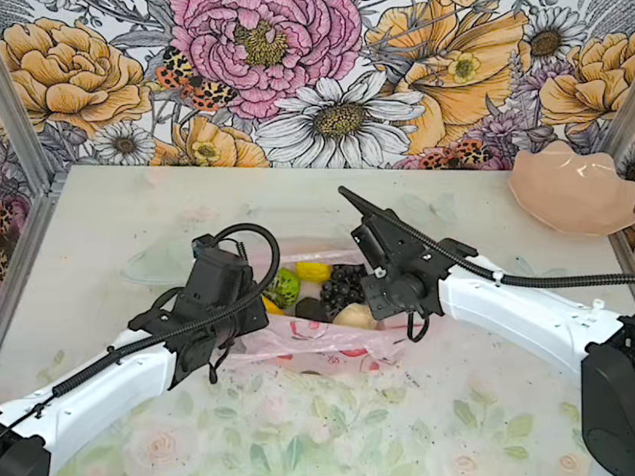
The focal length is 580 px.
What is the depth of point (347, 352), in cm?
85.9
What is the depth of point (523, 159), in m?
1.220
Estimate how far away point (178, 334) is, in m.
0.595
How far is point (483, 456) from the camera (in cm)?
88.0
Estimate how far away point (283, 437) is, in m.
0.885
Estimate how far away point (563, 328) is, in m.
0.529
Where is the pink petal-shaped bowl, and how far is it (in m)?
(578, 191), 1.210 m
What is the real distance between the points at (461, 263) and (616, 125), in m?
0.767
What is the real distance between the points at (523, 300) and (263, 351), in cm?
41.0
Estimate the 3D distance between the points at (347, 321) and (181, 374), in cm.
38.6
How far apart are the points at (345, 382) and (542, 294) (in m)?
0.446
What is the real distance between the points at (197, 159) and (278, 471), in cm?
67.0
